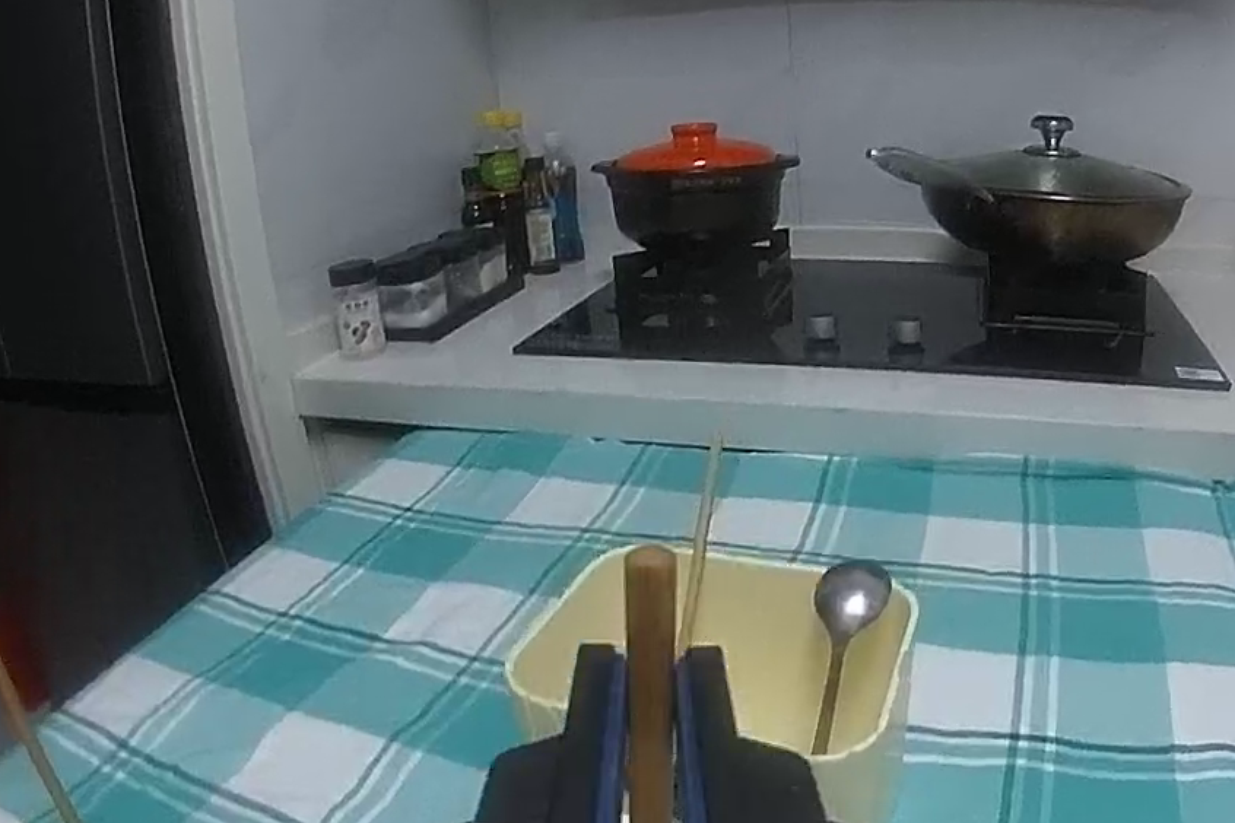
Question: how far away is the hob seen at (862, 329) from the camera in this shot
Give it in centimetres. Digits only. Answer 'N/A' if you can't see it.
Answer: 93.8

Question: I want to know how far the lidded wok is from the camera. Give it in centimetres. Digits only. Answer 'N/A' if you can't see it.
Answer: 78.3

